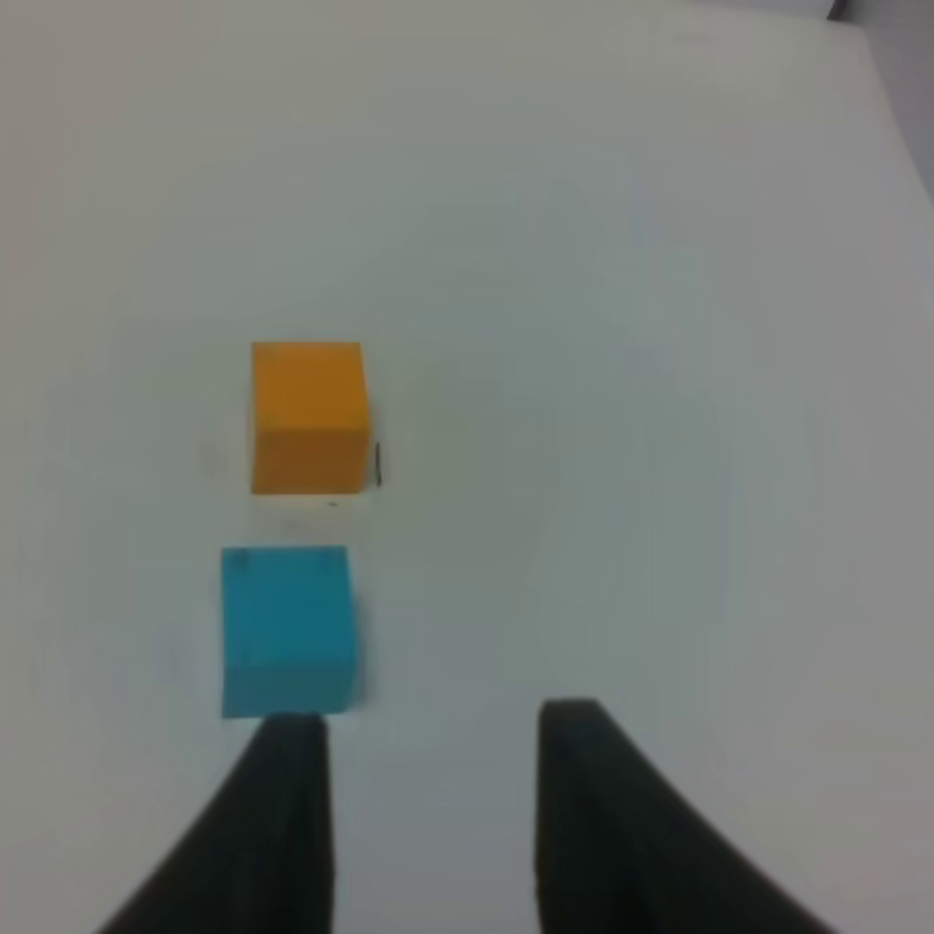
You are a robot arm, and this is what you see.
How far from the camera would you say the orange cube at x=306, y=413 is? approximately 41.0 centimeters
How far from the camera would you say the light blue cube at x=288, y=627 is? approximately 36.3 centimeters
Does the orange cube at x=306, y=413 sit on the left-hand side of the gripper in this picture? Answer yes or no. yes
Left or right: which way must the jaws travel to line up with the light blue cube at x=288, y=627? left
